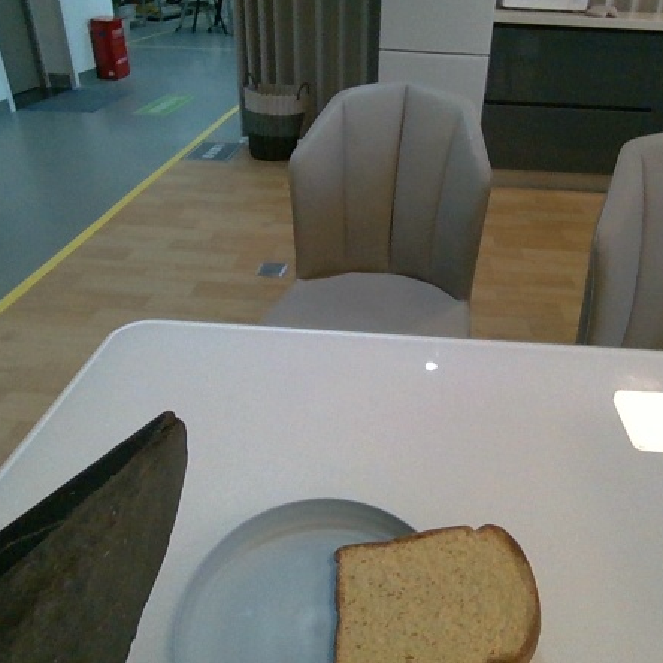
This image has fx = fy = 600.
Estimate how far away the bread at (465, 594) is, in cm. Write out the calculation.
Actual size ≈ 14.4 cm
Opposite edges: (336, 594), (538, 594)
Apparent size = 538 - 336 = 202 px
Distance = focal length * actual size / apparent size = 600 * 14.4 / 202 = 42.8 cm
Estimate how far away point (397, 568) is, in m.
0.443
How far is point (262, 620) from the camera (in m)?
0.435
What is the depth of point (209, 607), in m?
0.444
